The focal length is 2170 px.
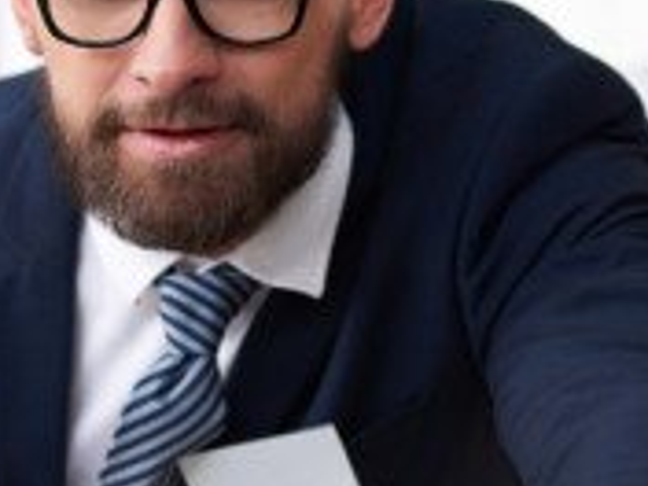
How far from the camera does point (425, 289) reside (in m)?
2.04

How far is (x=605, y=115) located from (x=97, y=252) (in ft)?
1.69

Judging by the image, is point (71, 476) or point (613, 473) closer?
point (613, 473)

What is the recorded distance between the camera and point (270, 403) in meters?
2.06

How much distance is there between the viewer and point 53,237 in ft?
6.95

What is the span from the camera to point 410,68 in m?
2.16

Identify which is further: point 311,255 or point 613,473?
point 311,255

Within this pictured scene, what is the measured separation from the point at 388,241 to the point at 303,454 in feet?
0.71

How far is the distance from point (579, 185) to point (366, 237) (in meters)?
0.22

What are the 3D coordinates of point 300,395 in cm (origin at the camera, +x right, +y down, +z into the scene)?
(-2, 15, 207)

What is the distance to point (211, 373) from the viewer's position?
2054mm

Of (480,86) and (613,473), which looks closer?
(613,473)

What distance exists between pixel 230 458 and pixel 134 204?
27cm

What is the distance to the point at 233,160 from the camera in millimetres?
2128

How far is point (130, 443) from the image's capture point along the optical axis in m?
2.02

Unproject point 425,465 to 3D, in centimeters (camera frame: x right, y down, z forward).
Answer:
(10, 21, 207)

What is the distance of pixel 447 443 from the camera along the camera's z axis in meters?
2.07

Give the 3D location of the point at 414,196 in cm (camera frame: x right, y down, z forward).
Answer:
(9, -4, 207)

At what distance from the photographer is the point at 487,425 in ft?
6.84

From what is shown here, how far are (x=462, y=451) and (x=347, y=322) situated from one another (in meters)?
0.17

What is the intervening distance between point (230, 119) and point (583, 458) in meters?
0.64
